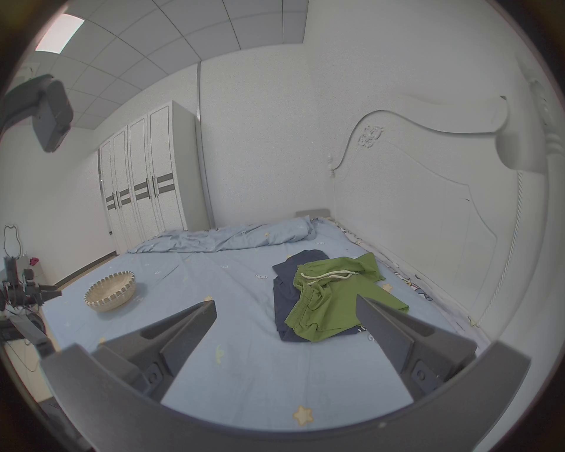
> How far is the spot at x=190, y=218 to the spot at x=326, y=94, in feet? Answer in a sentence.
Measured point to point, the spot at x=190, y=218 and the spot at x=326, y=94 are 6.1 ft apart.
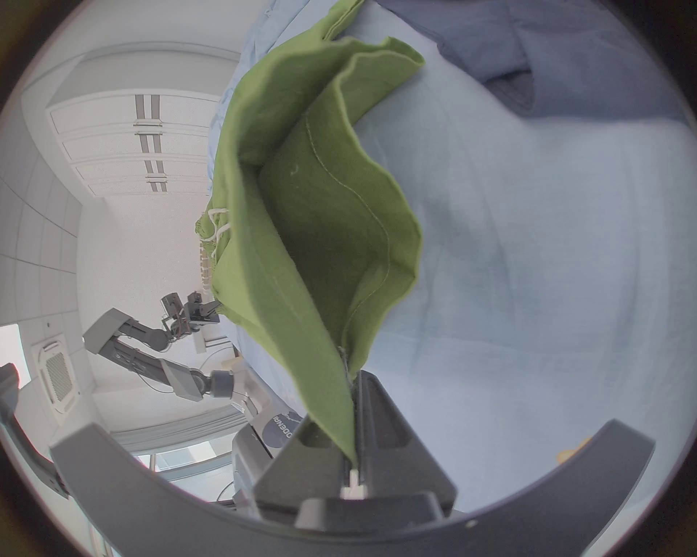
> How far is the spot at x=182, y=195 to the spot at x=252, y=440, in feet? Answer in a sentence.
Measured point to point, the spot at x=182, y=195 and the spot at x=252, y=440 are 8.4 ft apart.
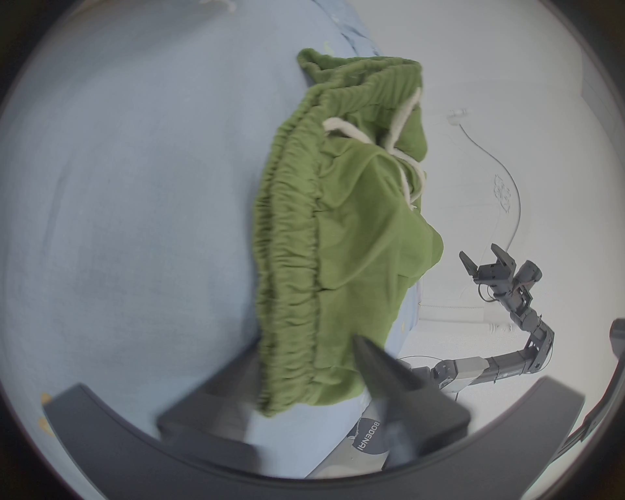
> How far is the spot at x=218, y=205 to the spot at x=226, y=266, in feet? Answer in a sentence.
Measured point to point, the spot at x=218, y=205 and the spot at x=226, y=266 are 0.1 ft apart.
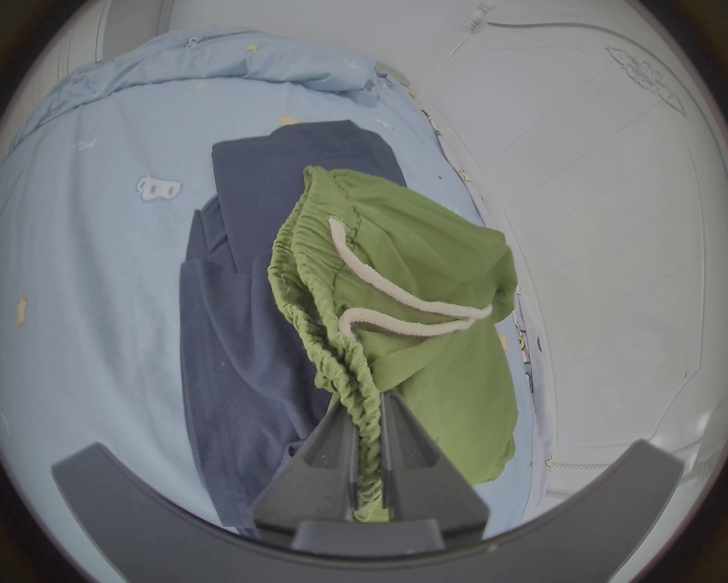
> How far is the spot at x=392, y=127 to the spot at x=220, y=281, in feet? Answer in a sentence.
Measured point to point, the spot at x=392, y=127 and the spot at x=220, y=281 are 1.5 ft apart.
